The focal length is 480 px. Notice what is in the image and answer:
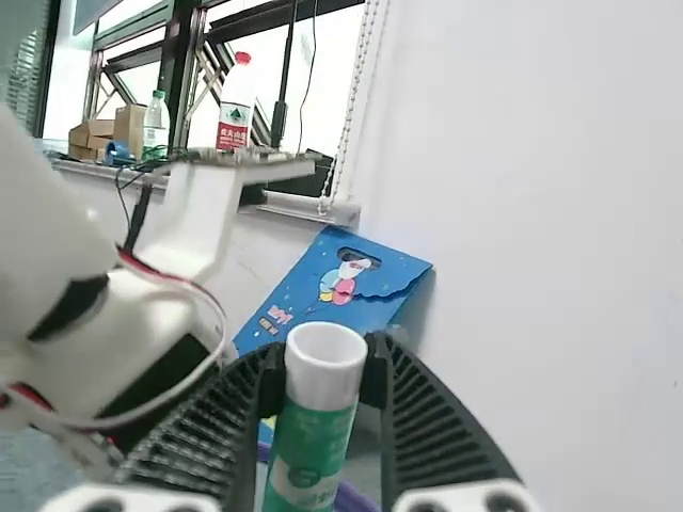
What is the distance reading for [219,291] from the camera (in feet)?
2.905

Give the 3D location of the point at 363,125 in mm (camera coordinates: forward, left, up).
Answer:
(653, -15, 178)

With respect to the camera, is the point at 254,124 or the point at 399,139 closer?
the point at 399,139

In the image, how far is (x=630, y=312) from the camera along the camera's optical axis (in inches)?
15.88

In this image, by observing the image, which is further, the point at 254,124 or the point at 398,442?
the point at 254,124

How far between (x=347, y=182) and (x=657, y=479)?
0.466 m

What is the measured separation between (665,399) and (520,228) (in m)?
0.189

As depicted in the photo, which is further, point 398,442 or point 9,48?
point 9,48

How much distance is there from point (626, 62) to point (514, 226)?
0.172 m

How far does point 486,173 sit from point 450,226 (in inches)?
2.69

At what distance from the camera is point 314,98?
963 millimetres

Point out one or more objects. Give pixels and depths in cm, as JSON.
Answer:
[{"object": "glue stick", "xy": [315, 426], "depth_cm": 11.9}]

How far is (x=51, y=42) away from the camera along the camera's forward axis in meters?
2.139

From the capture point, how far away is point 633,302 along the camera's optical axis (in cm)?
40.3

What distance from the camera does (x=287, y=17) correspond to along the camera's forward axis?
1.122 m

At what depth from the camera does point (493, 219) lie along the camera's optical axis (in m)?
0.500

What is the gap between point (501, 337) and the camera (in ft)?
1.577

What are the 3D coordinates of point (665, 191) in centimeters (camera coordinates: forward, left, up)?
(39.4, -25.6, 5.3)
